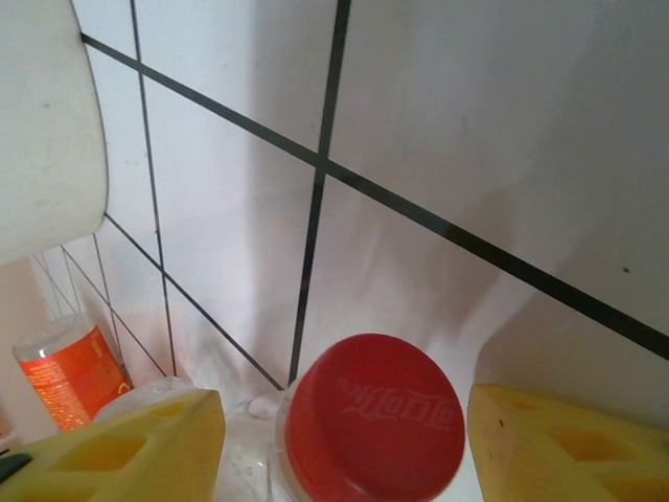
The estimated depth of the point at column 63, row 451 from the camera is 65 millimeters.
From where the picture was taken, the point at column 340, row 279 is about 118 millimeters away.
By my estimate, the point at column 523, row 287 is 80 millimeters from the camera.
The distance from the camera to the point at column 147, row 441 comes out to 68 millimeters.
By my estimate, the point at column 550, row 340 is 80 millimeters from the camera.
